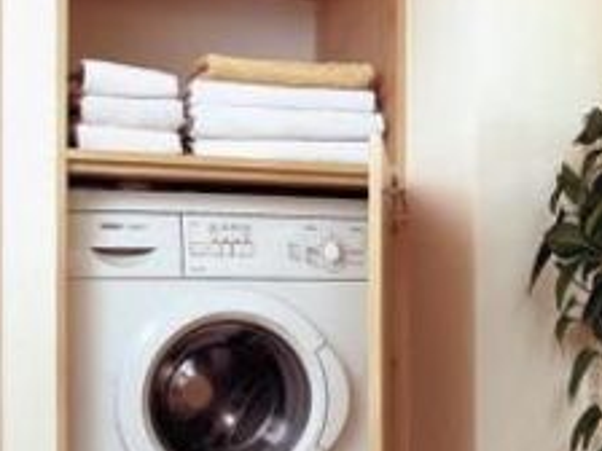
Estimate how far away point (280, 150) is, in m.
2.05
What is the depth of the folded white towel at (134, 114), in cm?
196.1
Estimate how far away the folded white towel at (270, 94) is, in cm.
205.7
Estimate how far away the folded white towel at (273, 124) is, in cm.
205.7
